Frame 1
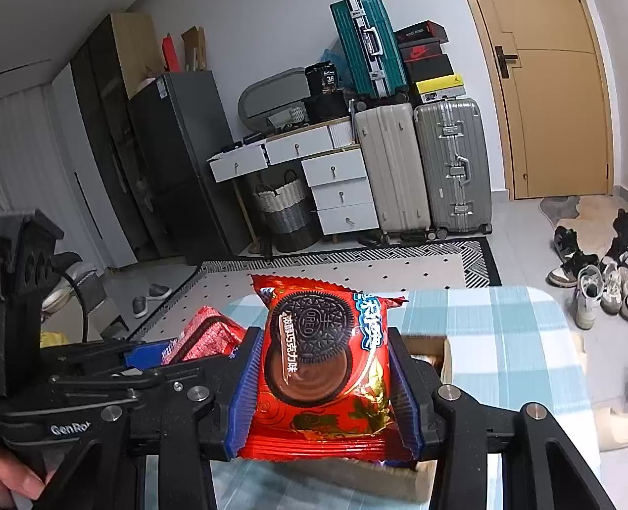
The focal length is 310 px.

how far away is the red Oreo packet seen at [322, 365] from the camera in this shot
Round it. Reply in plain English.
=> I'd estimate 10 cm.
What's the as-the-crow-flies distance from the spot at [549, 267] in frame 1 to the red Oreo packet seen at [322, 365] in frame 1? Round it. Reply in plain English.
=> Straight line: 145 cm.
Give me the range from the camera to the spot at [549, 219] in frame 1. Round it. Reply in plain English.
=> I'd estimate 143 cm.
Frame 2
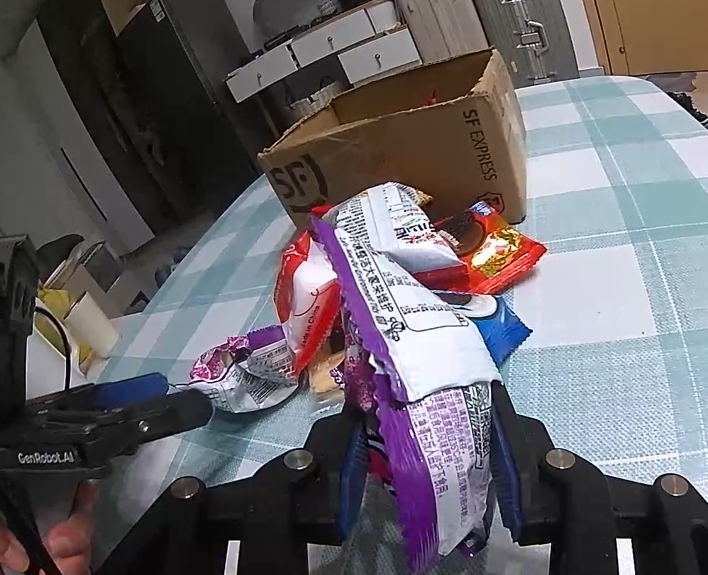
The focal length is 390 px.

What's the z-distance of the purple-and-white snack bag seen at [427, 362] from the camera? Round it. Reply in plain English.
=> Estimated at 9 cm.
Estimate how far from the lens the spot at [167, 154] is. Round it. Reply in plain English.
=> I'd say 224 cm.
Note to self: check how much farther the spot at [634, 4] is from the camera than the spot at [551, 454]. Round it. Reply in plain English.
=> It's 114 cm deeper.
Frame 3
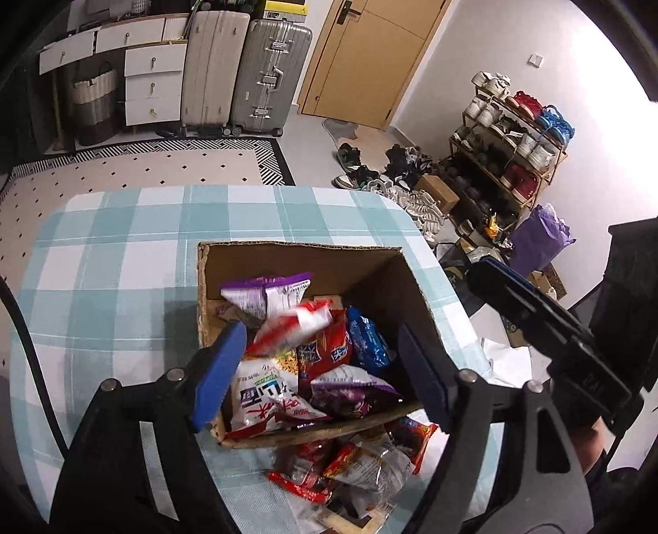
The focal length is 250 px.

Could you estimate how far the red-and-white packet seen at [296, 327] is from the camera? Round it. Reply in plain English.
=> It's 19 cm away.
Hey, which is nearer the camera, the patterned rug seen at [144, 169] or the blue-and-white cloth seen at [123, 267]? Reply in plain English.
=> The blue-and-white cloth is nearer the lens.
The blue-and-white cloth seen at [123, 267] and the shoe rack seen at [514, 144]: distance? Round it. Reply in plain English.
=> About 162 cm apart.
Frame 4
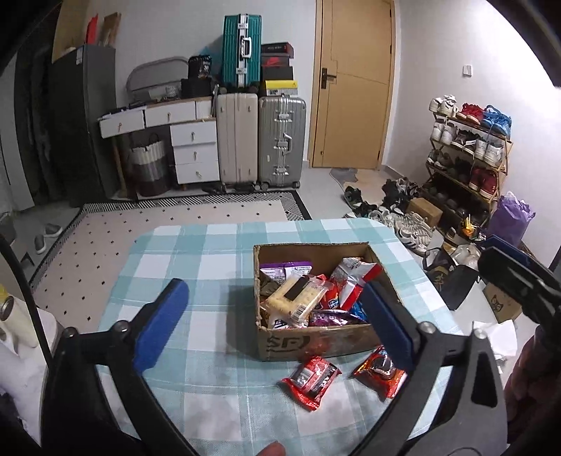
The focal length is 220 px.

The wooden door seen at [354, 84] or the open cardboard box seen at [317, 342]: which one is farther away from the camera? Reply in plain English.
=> It would be the wooden door.
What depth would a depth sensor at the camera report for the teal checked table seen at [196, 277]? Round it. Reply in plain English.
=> I'd estimate 41 cm.
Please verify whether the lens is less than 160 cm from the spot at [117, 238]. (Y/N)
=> Y
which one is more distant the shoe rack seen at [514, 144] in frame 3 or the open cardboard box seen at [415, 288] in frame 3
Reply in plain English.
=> The shoe rack is further.
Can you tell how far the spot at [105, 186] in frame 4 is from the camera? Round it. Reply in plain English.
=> The depth is 145 cm.
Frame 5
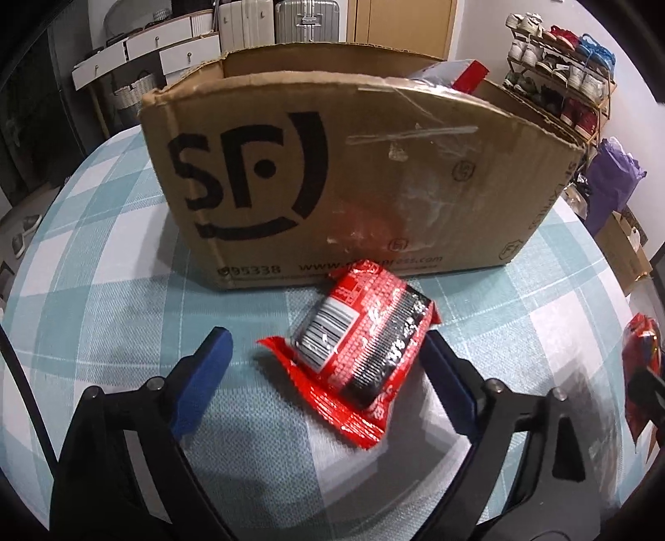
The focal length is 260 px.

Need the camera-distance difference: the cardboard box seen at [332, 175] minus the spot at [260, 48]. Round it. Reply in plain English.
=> Roughly -5 cm.
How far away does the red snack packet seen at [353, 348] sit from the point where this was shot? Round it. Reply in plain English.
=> 9 cm.
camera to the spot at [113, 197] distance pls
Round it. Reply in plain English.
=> It's about 18 cm away.
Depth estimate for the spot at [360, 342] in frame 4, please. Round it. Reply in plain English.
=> Close to 25 cm.
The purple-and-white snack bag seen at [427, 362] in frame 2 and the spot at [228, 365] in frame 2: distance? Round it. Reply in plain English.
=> They're about 15 cm apart.
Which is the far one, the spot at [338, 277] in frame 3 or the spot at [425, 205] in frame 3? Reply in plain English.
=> the spot at [425, 205] in frame 3
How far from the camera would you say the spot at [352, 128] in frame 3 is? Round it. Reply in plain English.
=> Depth: 197 cm.
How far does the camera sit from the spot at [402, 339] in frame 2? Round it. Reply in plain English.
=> It's about 10 cm away.
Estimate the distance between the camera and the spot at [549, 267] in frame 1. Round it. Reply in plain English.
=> The camera is 108 cm from the spot at [549, 267] in frame 1.
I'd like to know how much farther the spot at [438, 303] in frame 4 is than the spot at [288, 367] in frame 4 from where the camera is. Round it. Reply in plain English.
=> 7 cm, approximately.
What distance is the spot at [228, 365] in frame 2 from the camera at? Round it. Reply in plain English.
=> 21 cm.
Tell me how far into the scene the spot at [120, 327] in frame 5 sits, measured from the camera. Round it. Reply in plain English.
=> That's 11 cm.
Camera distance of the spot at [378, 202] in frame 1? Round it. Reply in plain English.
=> Looks like 167 cm.
